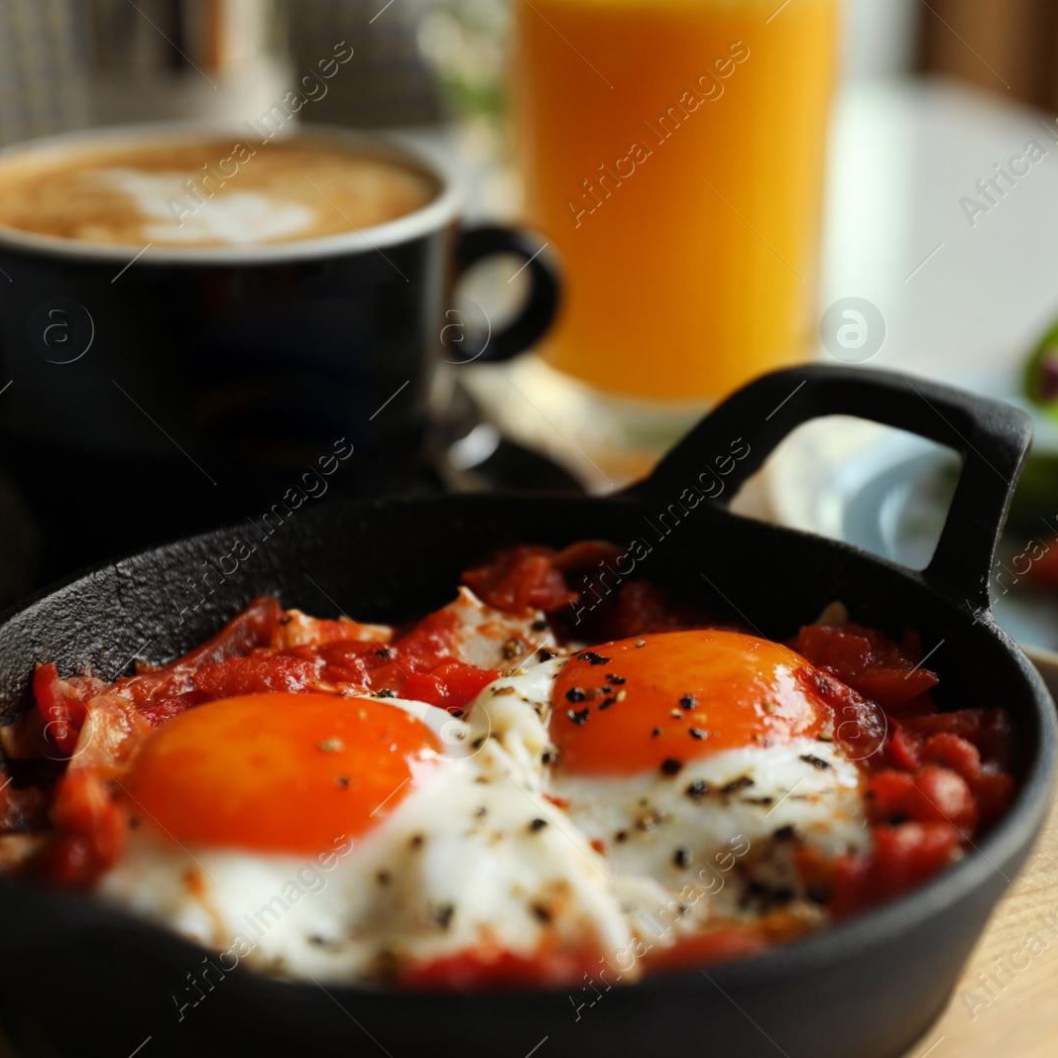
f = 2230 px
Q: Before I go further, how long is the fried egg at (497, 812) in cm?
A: The estimate for the length of the fried egg at (497, 812) is 10.4 cm.
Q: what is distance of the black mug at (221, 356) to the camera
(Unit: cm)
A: The black mug at (221, 356) is at a depth of 40.0 cm.
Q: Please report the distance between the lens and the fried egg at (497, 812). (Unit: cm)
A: The scene depth at the fried egg at (497, 812) is 30.3 cm.
